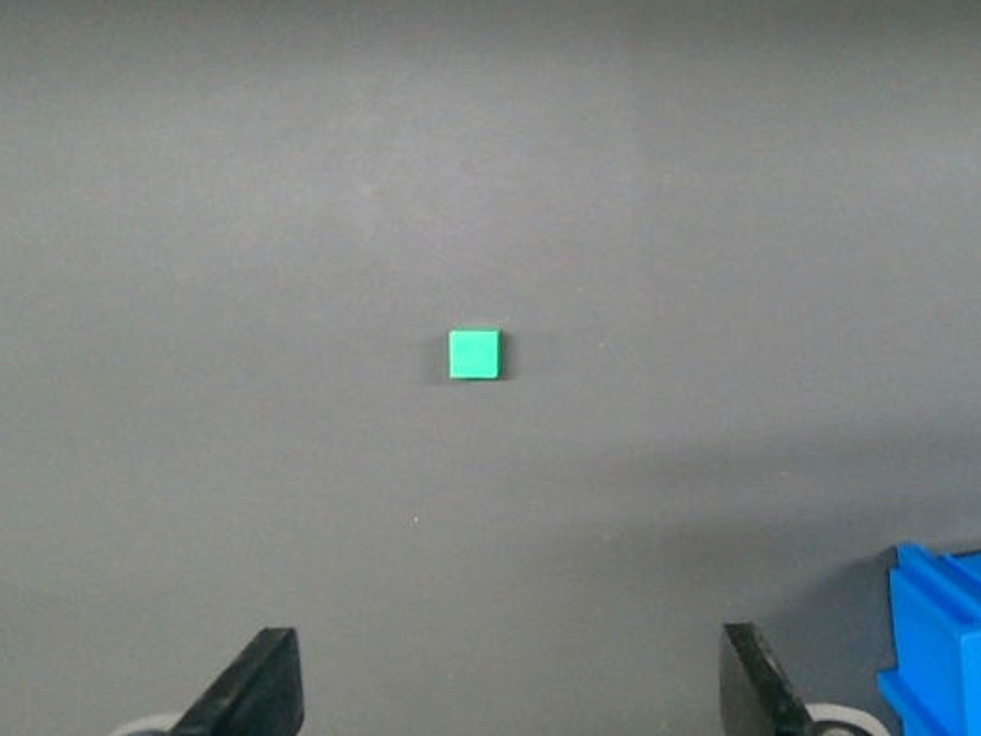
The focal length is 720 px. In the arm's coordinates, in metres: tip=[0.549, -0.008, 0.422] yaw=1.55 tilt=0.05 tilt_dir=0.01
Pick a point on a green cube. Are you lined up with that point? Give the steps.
Green cube: at (471, 351)
Going straight down, the gripper lands at: (545, 406)
Offset right in the image ≈ -0.056 m
Offset up in the image ≈ 0.048 m
Image right, in the arm's axes = (cos(yaw), sin(yaw)) = (cos(1.55), sin(1.55)) = (0.021, 1.000)
Image up, in the arm's axes = (-sin(yaw), cos(yaw)) = (-1.000, 0.021)
Move = offset right · image right + offset up · image up = -0.056 · (0.021, 1.000) + 0.048 · (-1.000, 0.021) = (-0.049, -0.055) m
New position = tip + move = (0.549, -0.008) + (-0.049, -0.055) = (0.500, -0.063) m
Distance to move = √((-0.049)² + (-0.055)²) = 0.074 m
Lined up (within 0.02 m)? 0.074 ≥ 0.02, so no
